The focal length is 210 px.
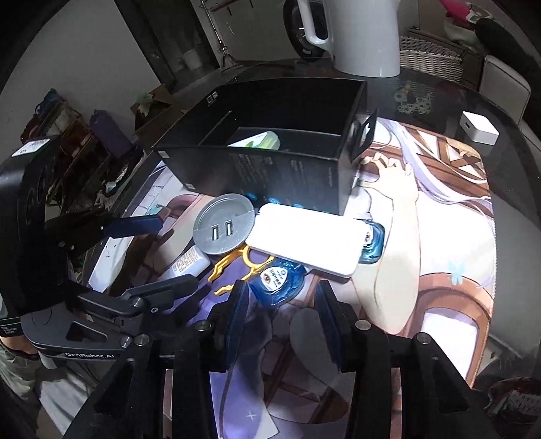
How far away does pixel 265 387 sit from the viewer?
0.110m

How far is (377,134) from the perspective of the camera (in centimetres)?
20.4

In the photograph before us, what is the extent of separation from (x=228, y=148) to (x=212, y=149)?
0.049ft

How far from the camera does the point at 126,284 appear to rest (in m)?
0.190

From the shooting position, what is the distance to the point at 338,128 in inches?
7.85

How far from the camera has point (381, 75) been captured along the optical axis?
0.944 ft

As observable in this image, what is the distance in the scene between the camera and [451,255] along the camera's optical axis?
0.118m

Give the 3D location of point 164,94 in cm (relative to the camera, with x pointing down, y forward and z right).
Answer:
(-94.2, 120.8, -79.0)

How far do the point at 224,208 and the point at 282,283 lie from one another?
0.085 m

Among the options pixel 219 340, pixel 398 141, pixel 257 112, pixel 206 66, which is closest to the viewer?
pixel 219 340

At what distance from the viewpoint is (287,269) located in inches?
5.37

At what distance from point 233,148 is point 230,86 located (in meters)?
0.139

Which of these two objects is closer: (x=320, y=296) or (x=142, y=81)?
(x=320, y=296)

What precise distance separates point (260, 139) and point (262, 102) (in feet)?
0.252

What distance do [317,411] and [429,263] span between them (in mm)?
134

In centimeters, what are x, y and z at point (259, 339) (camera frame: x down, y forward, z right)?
(8.4, 13.0, -0.8)

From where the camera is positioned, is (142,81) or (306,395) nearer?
(306,395)

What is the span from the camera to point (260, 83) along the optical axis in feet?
0.624

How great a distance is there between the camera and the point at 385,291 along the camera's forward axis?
124 millimetres

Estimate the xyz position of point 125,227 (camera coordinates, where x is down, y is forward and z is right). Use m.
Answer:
(0.004, 0.159, -0.133)

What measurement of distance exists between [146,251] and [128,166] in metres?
0.654

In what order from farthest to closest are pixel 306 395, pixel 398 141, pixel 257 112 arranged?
pixel 257 112
pixel 398 141
pixel 306 395
